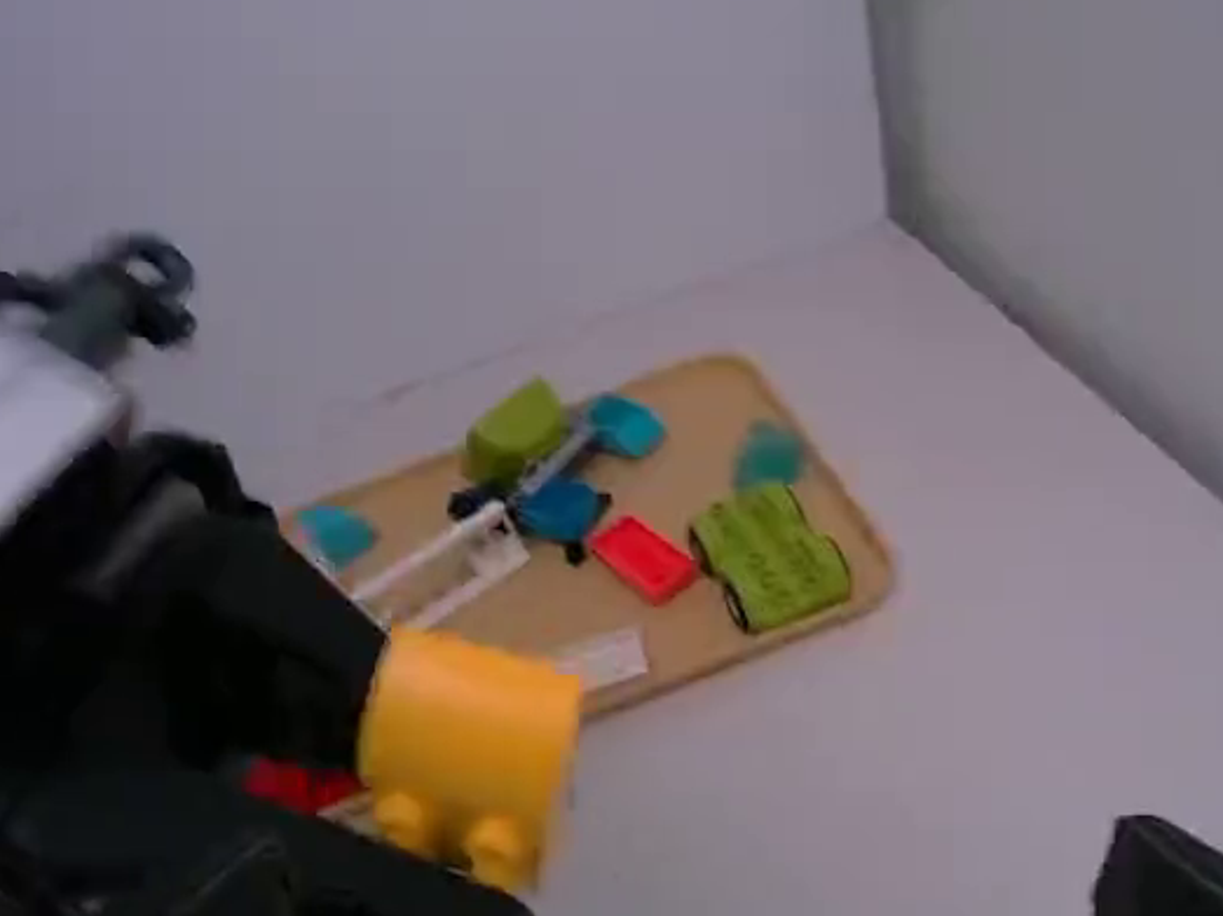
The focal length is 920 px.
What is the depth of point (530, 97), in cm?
64.6
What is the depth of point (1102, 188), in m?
0.518
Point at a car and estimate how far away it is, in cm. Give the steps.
Pixel: (781, 572)
Opposite edges: (721, 587), (813, 531)
Apparent size = √((813 - 721)² + (587 - 531)²) = 108 px
True size ≈ 5.6 cm
Depth = focal length × true size / apparent size = 920 × 5.6 / 108 = 47.7 cm
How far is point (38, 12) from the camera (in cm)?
54.6
